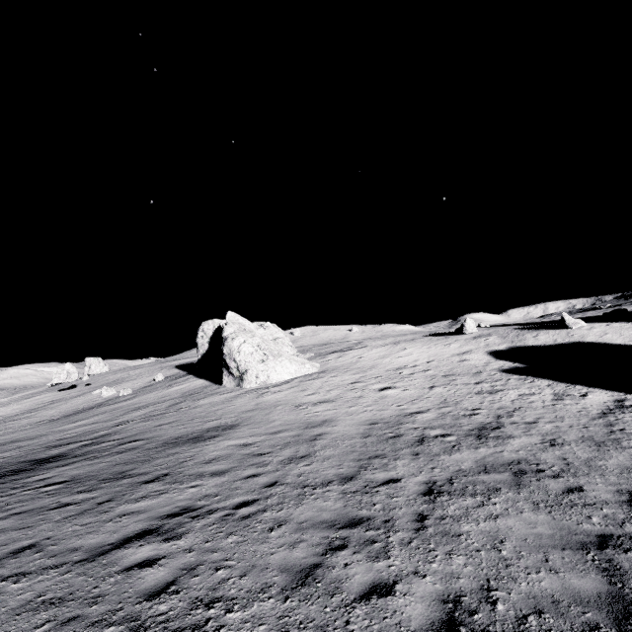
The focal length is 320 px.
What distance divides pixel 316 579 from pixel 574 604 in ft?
11.2

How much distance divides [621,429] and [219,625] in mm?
14591

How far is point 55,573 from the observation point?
5.57 meters

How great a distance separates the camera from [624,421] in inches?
494

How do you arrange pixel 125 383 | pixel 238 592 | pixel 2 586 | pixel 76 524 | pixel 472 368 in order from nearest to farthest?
pixel 238 592 → pixel 2 586 → pixel 76 524 → pixel 472 368 → pixel 125 383

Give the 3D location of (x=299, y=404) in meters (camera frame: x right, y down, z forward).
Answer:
(-1.00, 5.45, 19.48)

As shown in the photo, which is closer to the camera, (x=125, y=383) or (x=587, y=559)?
(x=587, y=559)

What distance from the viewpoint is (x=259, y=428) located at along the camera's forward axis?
1523 cm

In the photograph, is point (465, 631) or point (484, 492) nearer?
point (465, 631)

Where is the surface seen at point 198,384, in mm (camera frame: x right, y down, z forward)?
(-12729, 7466, 34375)

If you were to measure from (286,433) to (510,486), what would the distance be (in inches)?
345

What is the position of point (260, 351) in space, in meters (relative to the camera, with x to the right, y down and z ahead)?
(-5.18, 3.26, 29.36)

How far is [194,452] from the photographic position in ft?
41.0

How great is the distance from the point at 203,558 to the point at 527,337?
110 feet

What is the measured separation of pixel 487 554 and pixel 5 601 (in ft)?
25.2

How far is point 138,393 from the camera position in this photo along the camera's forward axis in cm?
3922

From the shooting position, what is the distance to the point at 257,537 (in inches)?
243

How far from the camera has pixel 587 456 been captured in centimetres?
932

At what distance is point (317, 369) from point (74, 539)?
77.8ft

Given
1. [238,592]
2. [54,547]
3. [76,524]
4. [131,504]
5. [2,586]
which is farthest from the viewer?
[131,504]

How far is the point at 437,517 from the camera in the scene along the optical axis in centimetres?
644

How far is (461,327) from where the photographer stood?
3553 cm

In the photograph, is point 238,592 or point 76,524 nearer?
point 238,592
